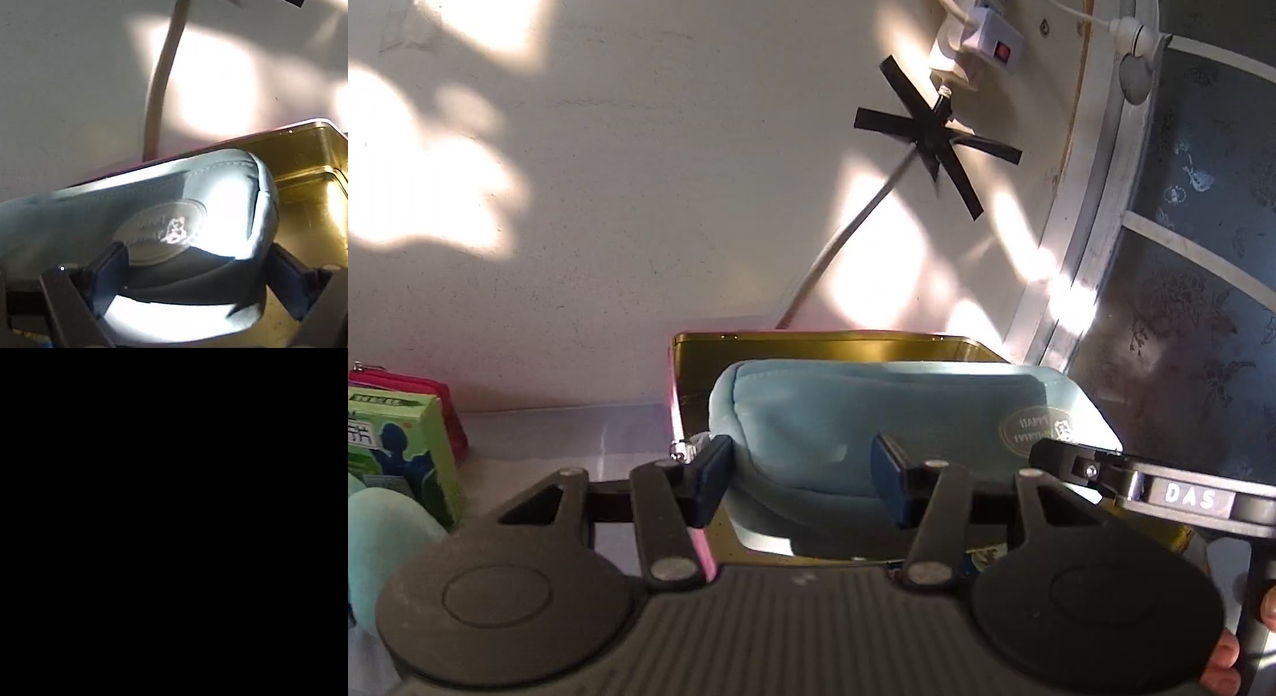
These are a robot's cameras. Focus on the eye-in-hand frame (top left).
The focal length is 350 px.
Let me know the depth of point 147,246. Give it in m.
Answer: 0.141 m
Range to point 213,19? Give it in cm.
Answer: 34.3 cm
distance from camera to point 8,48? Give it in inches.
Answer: 13.7 in
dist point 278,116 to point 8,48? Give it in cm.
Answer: 31.9 cm
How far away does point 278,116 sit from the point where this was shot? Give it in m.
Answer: 0.390 m
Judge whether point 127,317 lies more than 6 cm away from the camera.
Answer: Yes
